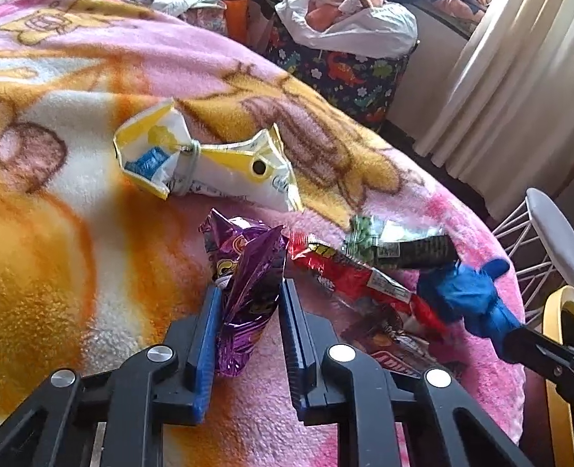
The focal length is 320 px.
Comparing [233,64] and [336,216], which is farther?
[233,64]

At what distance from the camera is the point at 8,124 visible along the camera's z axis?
0.15 m

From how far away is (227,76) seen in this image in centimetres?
26.3

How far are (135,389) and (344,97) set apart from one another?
108.5cm

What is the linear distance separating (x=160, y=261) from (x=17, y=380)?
0.279 feet

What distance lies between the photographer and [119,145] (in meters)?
0.13

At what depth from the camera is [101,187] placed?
14.6 centimetres

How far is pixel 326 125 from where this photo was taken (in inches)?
9.92

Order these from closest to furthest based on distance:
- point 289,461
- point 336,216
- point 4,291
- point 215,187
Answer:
point 4,291 → point 289,461 → point 215,187 → point 336,216

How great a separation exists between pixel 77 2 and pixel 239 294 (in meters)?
0.54

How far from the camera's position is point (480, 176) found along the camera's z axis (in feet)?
3.98

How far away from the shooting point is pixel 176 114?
14.6cm

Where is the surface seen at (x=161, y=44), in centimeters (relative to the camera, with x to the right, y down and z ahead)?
(-13.0, -20.3, 27.9)

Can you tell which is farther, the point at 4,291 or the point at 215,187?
the point at 215,187

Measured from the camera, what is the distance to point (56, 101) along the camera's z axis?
0.543 ft

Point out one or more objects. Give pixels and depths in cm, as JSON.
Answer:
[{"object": "purple wrapper", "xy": [247, 283], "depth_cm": 10.3}]

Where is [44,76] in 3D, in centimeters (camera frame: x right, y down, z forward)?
(-21.6, -14.2, 19.9)

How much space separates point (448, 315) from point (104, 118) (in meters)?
0.24
